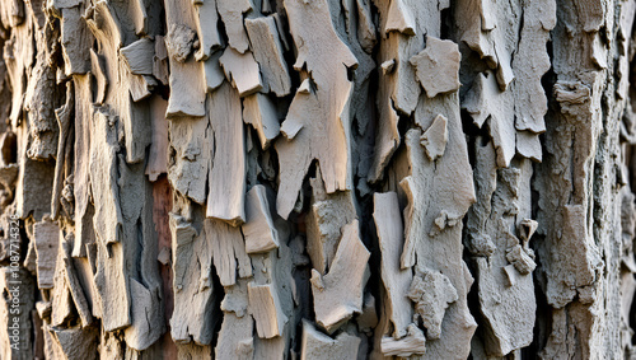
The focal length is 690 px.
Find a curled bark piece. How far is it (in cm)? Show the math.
Location: (392, 261)
Endpoints: (384, 193), (402, 336)
Size in pixels = √((402 − 384)² + (336 − 193)²) = 144 px
Actual size ≈ 12.5 cm
Depth = focal length × actual size / size in pixels = 690 × 12.5 / 144 = 59.9 cm
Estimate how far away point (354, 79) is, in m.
0.625
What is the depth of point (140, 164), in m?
0.665
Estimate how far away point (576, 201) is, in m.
0.666
